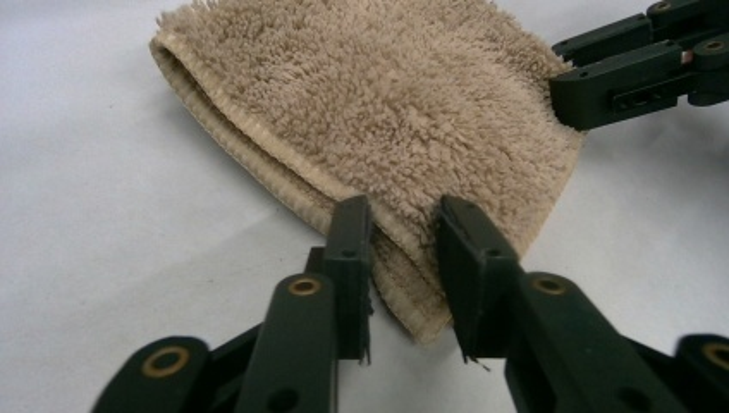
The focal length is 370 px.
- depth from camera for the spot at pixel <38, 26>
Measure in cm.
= 12.1
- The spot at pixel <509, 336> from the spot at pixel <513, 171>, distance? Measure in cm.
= 5.9
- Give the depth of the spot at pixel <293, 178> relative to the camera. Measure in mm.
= 95
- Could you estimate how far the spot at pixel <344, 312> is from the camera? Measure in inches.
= 2.8
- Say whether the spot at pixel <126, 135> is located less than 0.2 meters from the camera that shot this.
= yes
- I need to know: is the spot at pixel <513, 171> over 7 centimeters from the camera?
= yes
